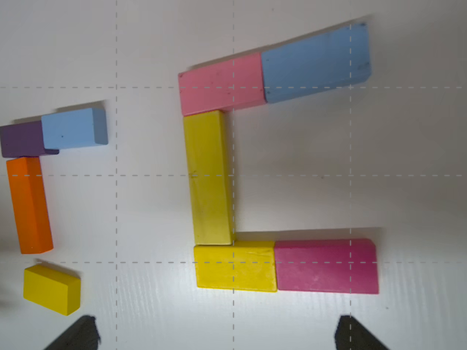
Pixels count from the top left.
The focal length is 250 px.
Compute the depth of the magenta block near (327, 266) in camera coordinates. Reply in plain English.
About 160 mm.
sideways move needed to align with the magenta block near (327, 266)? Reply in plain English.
Just about 74 mm to the right.
